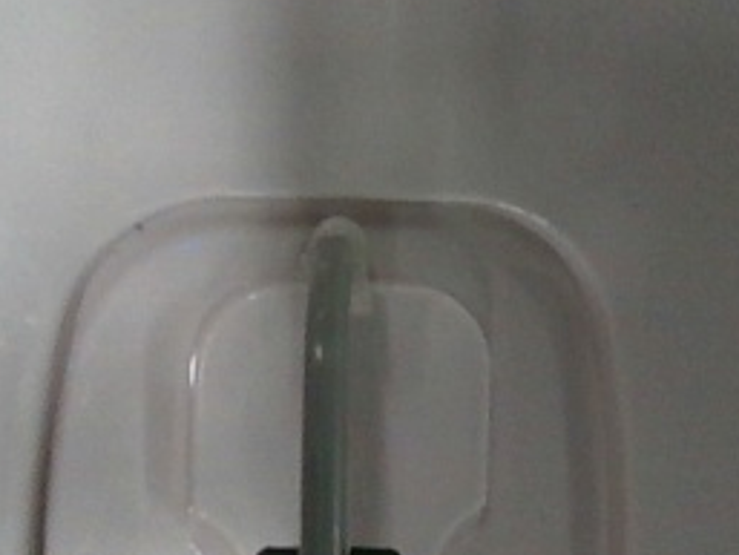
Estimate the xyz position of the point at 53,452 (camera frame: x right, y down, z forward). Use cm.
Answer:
(-6.2, 3.4, 22.3)

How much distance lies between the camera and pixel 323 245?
0.217m

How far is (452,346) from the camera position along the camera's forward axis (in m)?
0.237

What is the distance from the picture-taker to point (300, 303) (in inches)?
8.84

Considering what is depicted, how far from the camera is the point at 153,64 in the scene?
219mm

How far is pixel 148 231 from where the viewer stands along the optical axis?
22.3 cm

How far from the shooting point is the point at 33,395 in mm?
221

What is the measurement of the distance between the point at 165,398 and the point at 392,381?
4.7cm

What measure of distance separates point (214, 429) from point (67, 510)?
0.032 metres

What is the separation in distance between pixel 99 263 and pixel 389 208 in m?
0.059

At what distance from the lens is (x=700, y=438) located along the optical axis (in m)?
0.241

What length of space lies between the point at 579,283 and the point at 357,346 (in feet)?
0.160

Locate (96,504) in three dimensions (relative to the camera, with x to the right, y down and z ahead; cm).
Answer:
(-5.4, 4.4, 22.5)

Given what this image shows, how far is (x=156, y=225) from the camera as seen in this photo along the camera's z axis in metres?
0.223

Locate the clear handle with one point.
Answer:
[332, 355]
